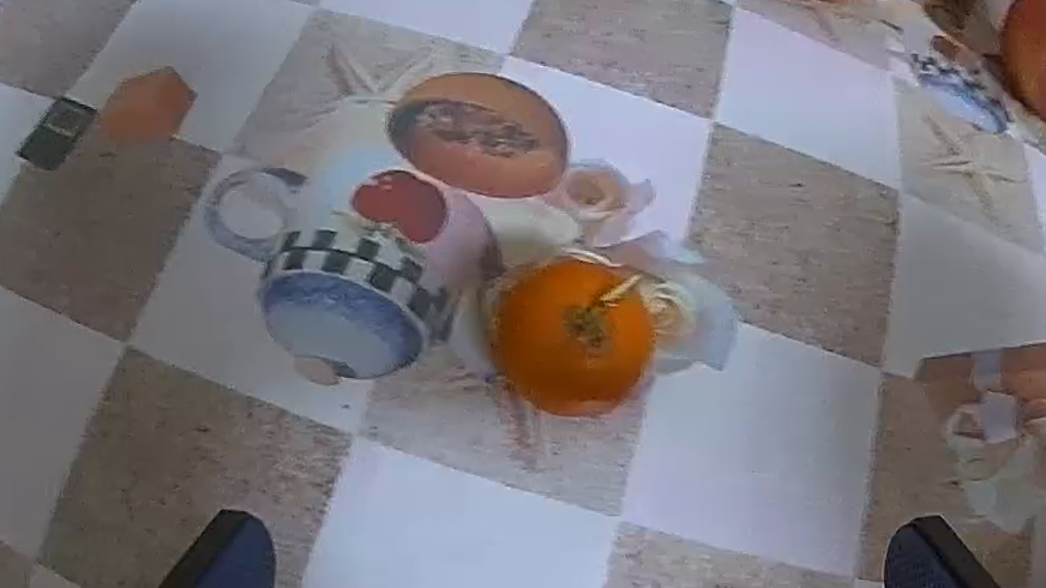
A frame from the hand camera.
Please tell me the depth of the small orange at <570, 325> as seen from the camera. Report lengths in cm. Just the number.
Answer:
15.8
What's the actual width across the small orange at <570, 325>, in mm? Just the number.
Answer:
36
